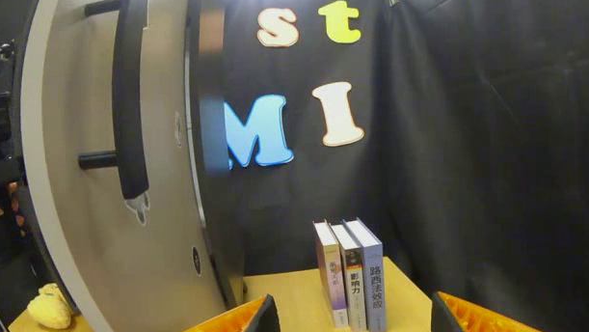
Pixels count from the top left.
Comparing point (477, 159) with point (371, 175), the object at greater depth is point (371, 175).
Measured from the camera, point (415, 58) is one hundred ten centimetres away.
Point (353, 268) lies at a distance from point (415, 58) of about one hundred centimetres.
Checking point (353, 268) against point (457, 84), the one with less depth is point (353, 268).
